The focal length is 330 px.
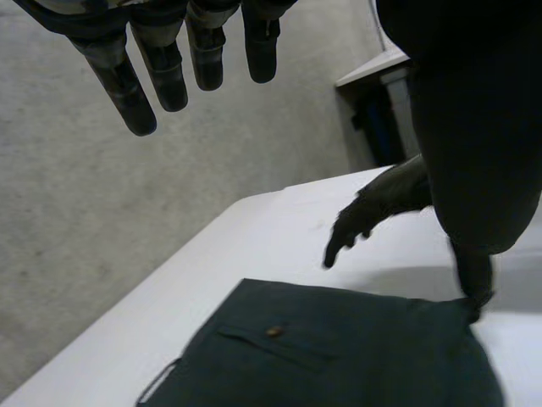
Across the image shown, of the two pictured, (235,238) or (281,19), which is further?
(281,19)

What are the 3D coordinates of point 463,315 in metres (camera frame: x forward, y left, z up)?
(0.301, -0.175, -0.099)

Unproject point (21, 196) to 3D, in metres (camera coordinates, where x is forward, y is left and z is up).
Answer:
(0.579, 0.440, 0.018)

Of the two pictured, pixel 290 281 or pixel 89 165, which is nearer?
pixel 290 281

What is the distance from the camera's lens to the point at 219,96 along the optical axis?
1013 millimetres

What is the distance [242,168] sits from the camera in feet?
3.46

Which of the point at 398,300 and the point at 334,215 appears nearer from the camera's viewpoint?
the point at 398,300

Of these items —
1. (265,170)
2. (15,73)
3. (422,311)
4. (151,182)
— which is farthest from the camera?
(265,170)

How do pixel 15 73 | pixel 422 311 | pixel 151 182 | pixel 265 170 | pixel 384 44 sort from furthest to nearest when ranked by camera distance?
pixel 384 44 > pixel 265 170 > pixel 151 182 > pixel 15 73 > pixel 422 311

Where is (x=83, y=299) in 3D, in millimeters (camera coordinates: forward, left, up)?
(637, 363, -180)

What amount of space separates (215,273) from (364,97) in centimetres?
152.4

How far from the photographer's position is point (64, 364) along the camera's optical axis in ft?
1.79

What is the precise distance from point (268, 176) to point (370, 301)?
32.85 inches

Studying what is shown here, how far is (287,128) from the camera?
50.79 inches

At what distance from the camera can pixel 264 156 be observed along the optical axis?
1153 mm

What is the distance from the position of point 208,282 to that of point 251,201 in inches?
15.05

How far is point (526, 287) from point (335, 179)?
50.8 cm

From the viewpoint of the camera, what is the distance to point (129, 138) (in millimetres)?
759

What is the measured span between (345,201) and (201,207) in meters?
0.42

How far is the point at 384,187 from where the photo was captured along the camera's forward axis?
0.983 feet

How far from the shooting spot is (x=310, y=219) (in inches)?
25.51

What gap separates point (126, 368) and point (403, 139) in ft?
5.78

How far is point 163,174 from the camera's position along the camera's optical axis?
2.688ft
